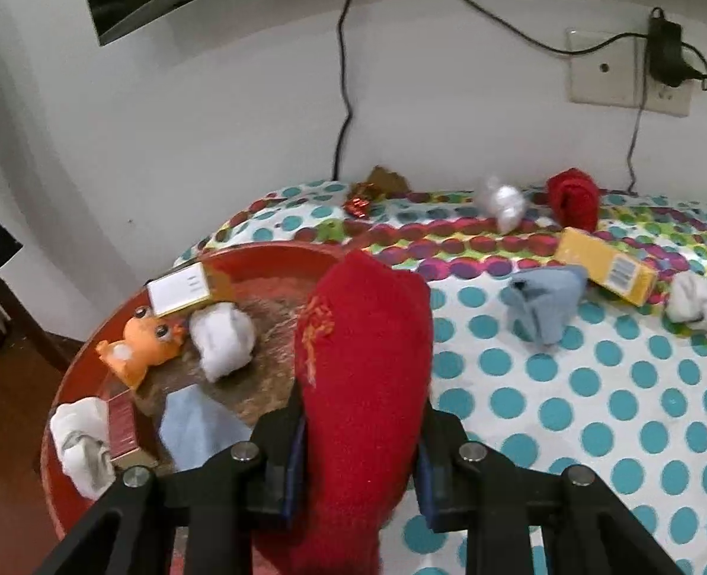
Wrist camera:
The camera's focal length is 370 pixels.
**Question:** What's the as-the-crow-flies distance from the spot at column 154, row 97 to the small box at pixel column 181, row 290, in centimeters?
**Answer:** 36.6

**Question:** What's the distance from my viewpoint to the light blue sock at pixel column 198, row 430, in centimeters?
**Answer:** 19.4

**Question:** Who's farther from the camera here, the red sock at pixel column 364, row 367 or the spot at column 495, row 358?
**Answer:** spot at column 495, row 358

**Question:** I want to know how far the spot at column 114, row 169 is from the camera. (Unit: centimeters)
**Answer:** 53.8

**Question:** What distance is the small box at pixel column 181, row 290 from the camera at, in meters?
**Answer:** 0.259

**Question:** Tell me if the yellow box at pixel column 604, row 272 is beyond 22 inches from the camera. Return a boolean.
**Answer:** False

